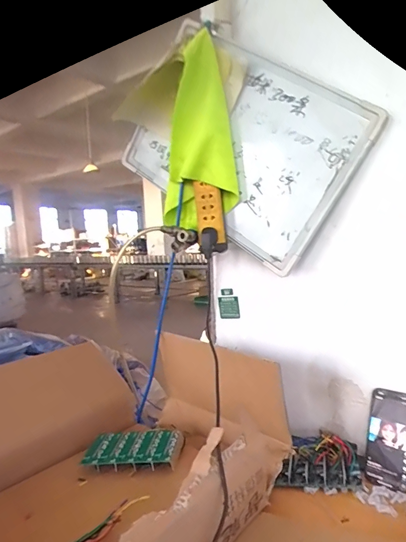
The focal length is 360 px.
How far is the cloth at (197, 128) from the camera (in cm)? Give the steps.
Endpoints: (207, 30), (192, 230)
True size ≈ 42.6 cm
Size in pixels = √((207 − 192)² + (230 − 30)²) = 201 px
Distance from the camera = focal length × true size ÷ size in pixels = 360 × 42.6 ÷ 201 = 76.3 cm
